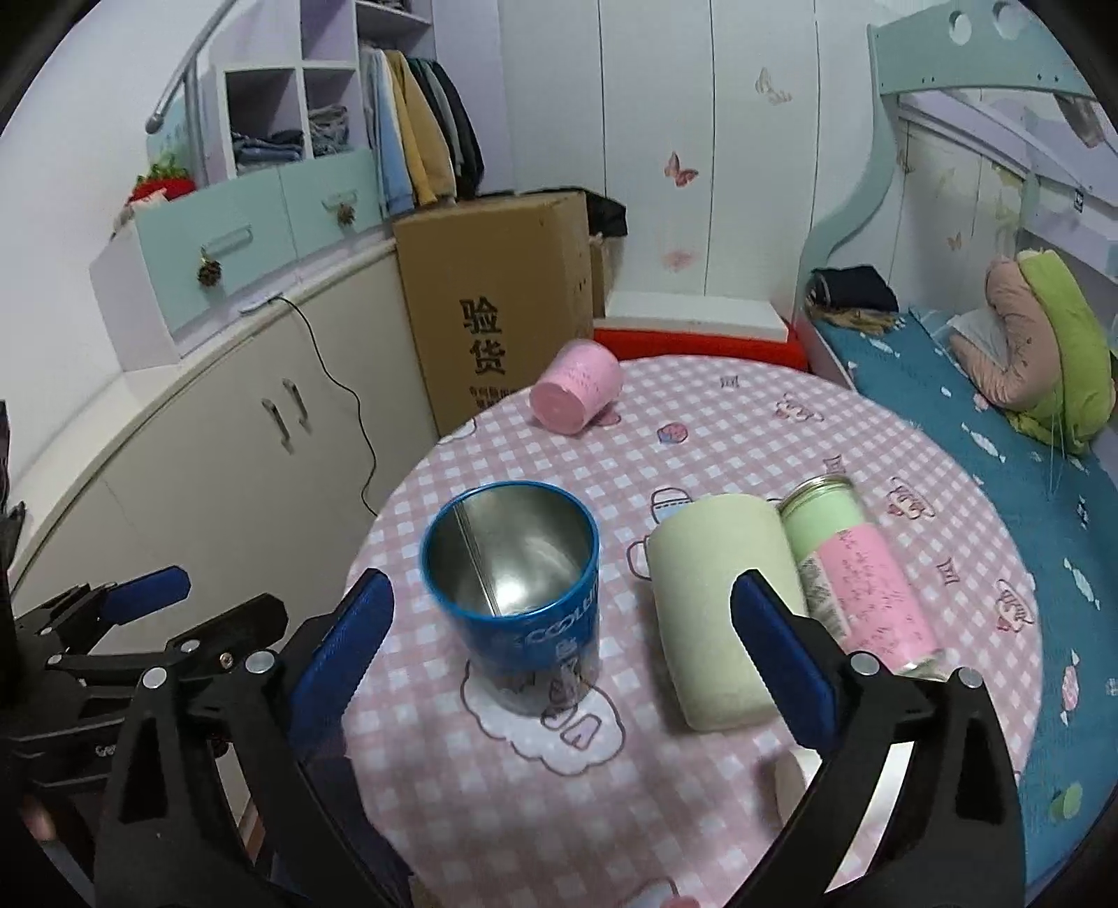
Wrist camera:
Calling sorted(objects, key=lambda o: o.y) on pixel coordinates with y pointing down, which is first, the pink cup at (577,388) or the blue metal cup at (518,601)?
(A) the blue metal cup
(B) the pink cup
(B) the pink cup
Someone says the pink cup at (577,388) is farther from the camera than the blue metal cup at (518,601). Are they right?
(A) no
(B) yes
(B) yes
